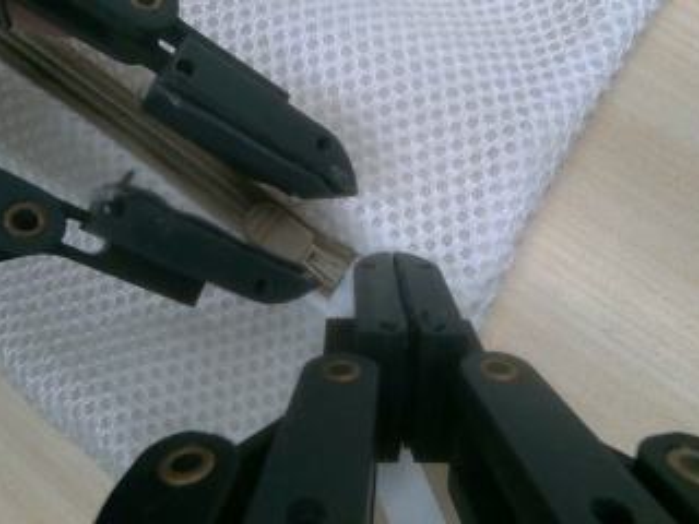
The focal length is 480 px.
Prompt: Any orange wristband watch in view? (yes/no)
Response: No.

Prompt: distance camera the surface at x=610, y=418
[mm] A rough figure will do.
Response: 106

Prompt: Would you say the tan zipper tape near x=158, y=140 lies more than 300 mm from where the camera is? (yes/no)
Response: No.

